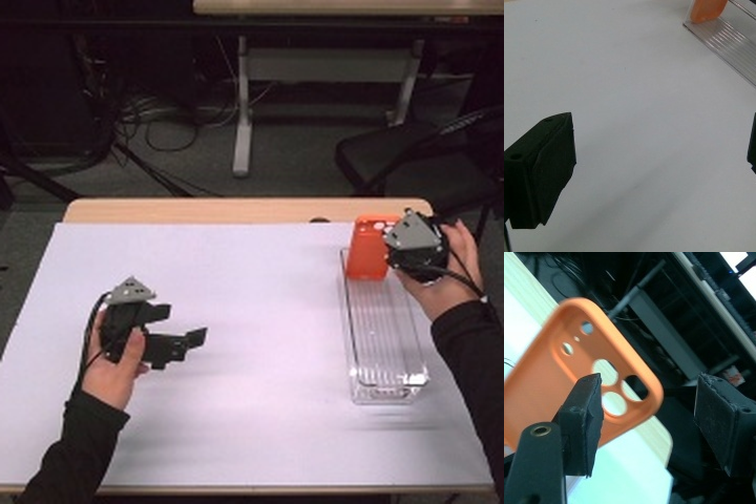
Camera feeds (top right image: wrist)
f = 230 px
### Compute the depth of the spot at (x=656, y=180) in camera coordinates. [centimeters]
It's roughly 20.8 cm from the lens.

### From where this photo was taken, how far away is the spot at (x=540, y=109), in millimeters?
About 230 mm.

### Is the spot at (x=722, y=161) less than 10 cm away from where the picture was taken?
nope

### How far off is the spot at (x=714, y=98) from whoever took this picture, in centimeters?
The camera is 28.2 cm from the spot at (x=714, y=98).

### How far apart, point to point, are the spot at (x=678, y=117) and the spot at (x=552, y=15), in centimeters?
About 22.2 cm apart.

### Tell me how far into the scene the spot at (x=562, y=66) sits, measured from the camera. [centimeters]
Its depth is about 26.7 cm.

